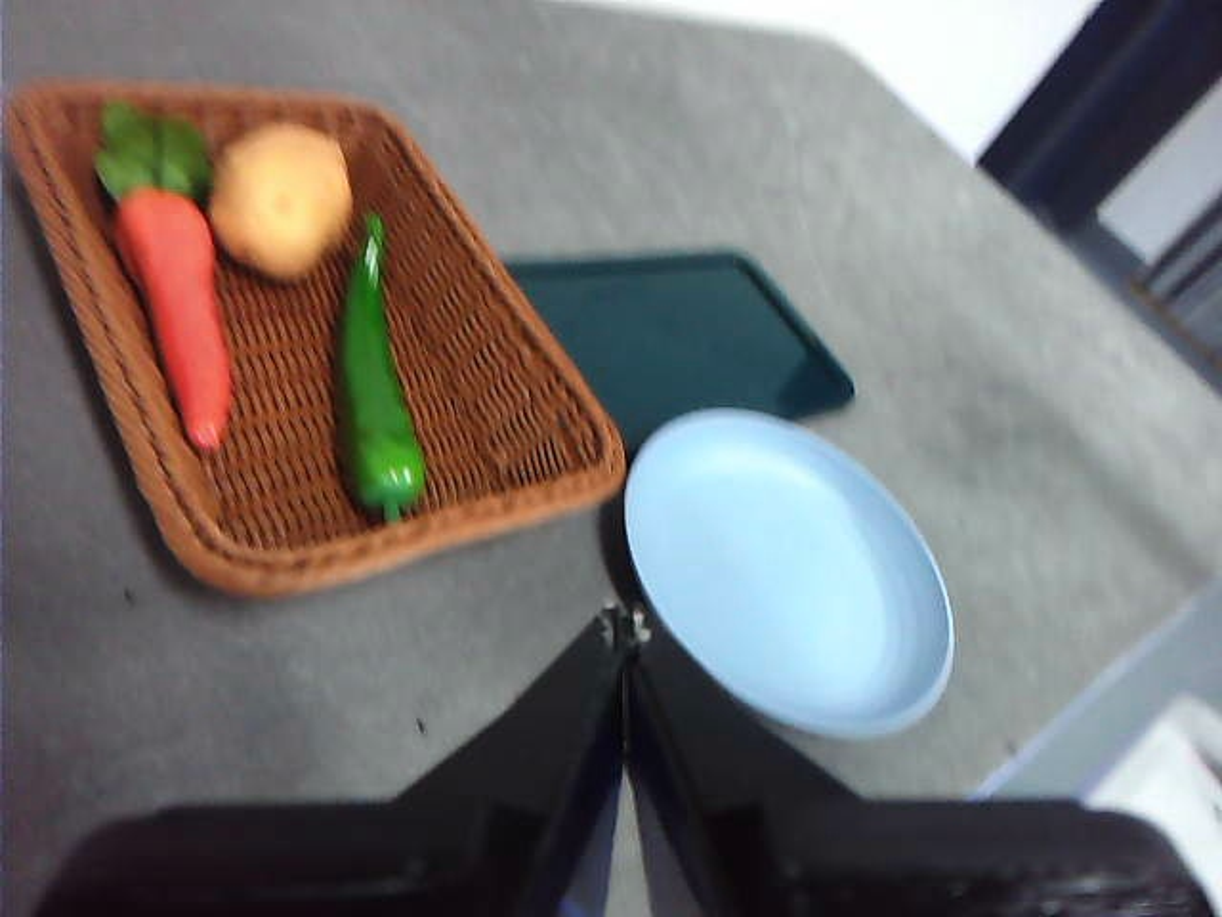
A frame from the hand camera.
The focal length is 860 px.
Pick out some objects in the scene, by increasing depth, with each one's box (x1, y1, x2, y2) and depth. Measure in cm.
- green chili pepper: [338, 214, 426, 522]; 36.3 cm
- red carrot: [116, 187, 233, 451]; 39.0 cm
- yellow potato: [210, 122, 353, 281]; 41.5 cm
- brown wicker basket: [8, 82, 624, 596]; 43.0 cm
- light blue plate: [626, 409, 955, 737]; 48.6 cm
- dark green tray: [510, 252, 853, 451]; 56.8 cm

